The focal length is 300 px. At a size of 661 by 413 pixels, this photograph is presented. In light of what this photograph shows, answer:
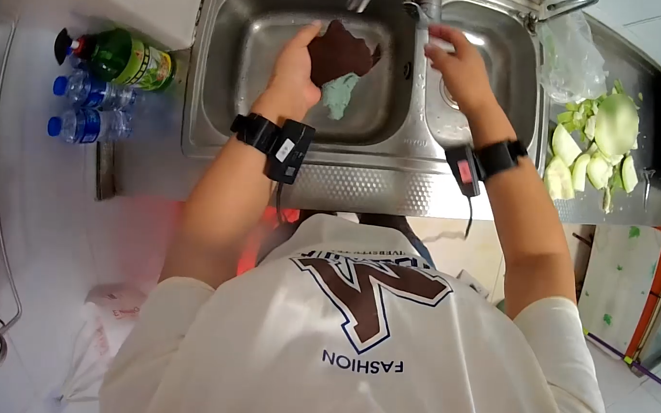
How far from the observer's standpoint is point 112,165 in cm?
50.0

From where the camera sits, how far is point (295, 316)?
0.764 ft

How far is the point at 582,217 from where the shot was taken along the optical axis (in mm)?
535

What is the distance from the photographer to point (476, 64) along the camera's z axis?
0.30 m

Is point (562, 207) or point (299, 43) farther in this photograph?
point (562, 207)

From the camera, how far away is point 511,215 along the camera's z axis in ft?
0.98

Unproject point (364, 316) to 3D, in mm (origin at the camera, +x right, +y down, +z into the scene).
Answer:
(28, 96, 244)

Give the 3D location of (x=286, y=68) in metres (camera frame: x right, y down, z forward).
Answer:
(-0.057, -0.164, 0.326)

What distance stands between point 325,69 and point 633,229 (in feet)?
4.77

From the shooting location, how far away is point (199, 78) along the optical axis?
490 mm

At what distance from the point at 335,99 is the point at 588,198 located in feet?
2.12

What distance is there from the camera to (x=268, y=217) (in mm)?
962

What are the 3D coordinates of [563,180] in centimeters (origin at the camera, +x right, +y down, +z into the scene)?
(49.0, -5.7, 48.5)

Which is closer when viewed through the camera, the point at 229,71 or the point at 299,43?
the point at 299,43

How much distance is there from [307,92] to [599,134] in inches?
26.39

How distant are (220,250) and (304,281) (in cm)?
10.1

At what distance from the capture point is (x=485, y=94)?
0.974ft

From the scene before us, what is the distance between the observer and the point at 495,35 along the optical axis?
527 millimetres

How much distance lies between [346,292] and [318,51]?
27.9 cm

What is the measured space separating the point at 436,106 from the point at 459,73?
36.3 cm
